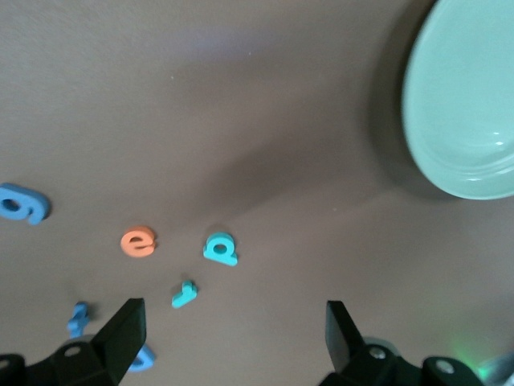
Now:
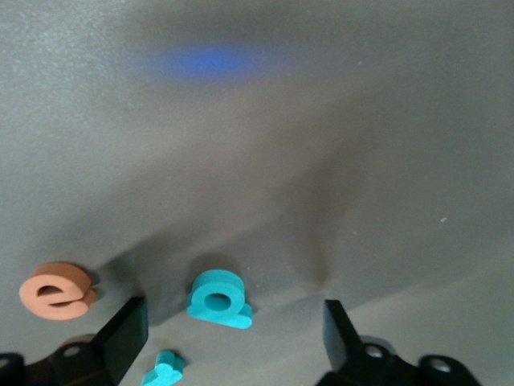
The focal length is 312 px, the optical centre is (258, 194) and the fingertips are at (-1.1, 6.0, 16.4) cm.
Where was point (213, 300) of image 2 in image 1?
[218, 248]
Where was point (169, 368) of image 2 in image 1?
[190, 289]
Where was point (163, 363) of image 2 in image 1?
[187, 285]
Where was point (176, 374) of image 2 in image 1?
[193, 293]
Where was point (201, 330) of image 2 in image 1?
[209, 267]
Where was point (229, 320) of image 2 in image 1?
[225, 260]
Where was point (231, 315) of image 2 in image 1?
[226, 257]
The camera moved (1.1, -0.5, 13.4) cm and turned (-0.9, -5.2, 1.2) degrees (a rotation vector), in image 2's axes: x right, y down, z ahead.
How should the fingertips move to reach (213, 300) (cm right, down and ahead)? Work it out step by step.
Match in image 1: (218, 248)
Lens distortion: small
Without the rotation = (218, 248) rotated by (0.9, 5.2, -1.2) degrees = (248, 243)
Shift in y = 243 - 300 = -57 px
Pixels from centre = 243 - 194 = 49 px
Depth = (focal length · move down - pixels from centre · move ahead) / shift = (312 · (-0.5) - 49 · 13.4) / (-57) = (-156 - 656.6) / (-57) = -812.6 / (-57) = 14.3 cm
Right of the camera = (x - centre x) · depth / focal length = (213 - 258) · 14.3 / 312 = -2.1 cm
Down from the camera = (y - centre y) · depth / focal length = (300 - 194) · 14.3 / 312 = 4.9 cm
From the fingertips = (right, down, depth) - fingertips = (-2.1, 4.9, 14.3) - (-1.1, 6.0, 16.4) = (-1.0, -1.1, -2.1) cm
Between the fingers? maybe
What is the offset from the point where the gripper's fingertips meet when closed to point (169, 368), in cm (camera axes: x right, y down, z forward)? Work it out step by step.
Match in image 1: (190, 289)
Lens distortion: small
Without the rotation = (190, 289) rotated by (0.9, 5.2, -1.2) degrees = (221, 283)
Shift in y = 283 - 368 = -85 px
Pixels from centre = 283 - 194 = 89 px
Depth = (focal length · move down - pixels from centre · move ahead) / shift = (312 · (-0.5) - 89 · 13.4) / (-85) = (-156 - 1192.6) / (-85) = -1348.6 / (-85) = 15.9 cm
Right of the camera = (x - centre x) · depth / focal length = (169 - 258) · 15.9 / 312 = -4.5 cm
Down from the camera = (y - centre y) · depth / focal length = (368 - 194) · 15.9 / 312 = 8.9 cm
From the fingertips = (right, down, depth) - fingertips = (-4.5, 8.9, 15.9) - (-1.1, 6.0, 16.4) = (-3.4, 2.9, -0.5) cm
Between the fingers? no
